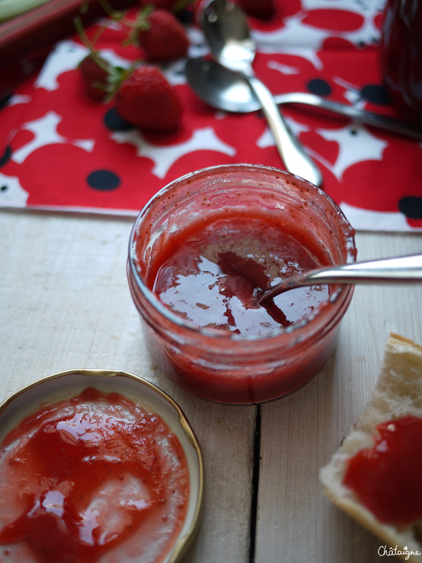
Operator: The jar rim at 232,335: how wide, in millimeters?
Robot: 77 mm
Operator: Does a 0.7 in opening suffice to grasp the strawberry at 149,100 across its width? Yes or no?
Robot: No
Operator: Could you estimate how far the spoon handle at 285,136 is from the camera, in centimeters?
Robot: 37.0 cm
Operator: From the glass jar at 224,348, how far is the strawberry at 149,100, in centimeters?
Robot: 15.2 cm
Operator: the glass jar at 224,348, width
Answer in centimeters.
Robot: 8.0 cm
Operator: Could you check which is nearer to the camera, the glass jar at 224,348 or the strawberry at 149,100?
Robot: The glass jar
